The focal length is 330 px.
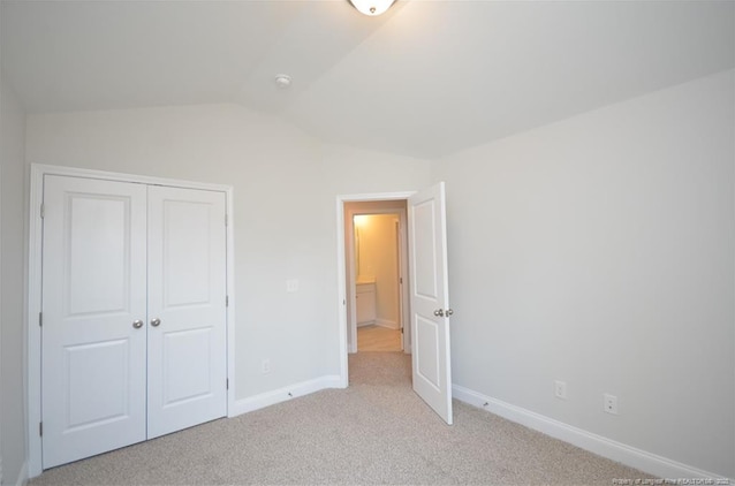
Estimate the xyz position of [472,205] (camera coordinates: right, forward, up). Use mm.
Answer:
(962, 3000, 341)

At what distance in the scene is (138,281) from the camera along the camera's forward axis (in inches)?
94.7

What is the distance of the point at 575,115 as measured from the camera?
2.29 m

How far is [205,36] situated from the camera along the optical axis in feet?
5.72

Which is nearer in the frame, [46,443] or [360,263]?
[46,443]

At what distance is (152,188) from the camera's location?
2.47 meters

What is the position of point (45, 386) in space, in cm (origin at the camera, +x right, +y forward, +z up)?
(-206, 210, -92)

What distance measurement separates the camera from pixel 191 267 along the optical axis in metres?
2.63

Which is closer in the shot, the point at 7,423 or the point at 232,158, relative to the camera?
the point at 7,423

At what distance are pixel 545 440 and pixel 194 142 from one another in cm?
350

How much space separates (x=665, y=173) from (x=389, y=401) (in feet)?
8.72

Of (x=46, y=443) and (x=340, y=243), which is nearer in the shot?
(x=46, y=443)

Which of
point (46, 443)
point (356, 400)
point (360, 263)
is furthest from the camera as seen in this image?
point (360, 263)

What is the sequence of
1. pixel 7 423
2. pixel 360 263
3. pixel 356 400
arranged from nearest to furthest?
pixel 7 423 < pixel 356 400 < pixel 360 263

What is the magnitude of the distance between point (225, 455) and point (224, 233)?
1642 mm

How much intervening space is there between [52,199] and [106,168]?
0.37m

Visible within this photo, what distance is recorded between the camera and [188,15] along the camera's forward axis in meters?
1.55

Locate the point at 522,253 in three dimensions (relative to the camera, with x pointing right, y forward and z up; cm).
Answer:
(124, 262, -9)

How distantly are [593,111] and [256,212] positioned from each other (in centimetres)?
271

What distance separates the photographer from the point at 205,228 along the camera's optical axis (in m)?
2.70

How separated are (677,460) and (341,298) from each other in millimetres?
2638

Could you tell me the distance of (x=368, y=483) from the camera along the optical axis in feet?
6.37

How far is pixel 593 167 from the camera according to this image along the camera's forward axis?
7.26 feet
